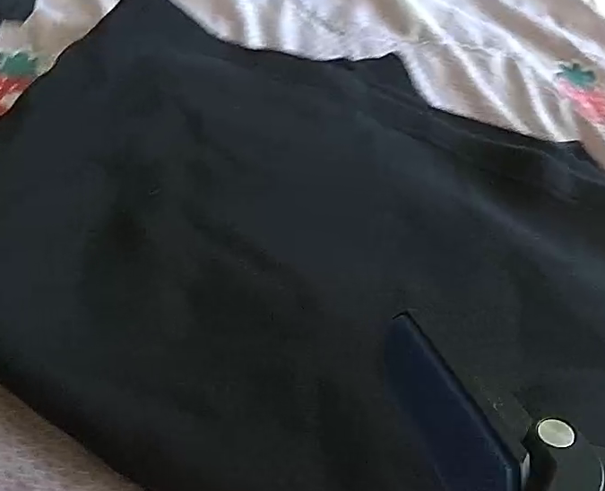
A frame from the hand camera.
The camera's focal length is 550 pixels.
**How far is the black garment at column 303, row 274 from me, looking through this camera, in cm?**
20.3 centimetres

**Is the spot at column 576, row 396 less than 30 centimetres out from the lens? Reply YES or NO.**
YES

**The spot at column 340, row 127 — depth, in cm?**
26.0 centimetres

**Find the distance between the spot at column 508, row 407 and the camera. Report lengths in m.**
0.086 metres

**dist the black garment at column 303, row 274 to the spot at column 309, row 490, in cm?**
7.8 centimetres

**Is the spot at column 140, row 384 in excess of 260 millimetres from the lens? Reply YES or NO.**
NO

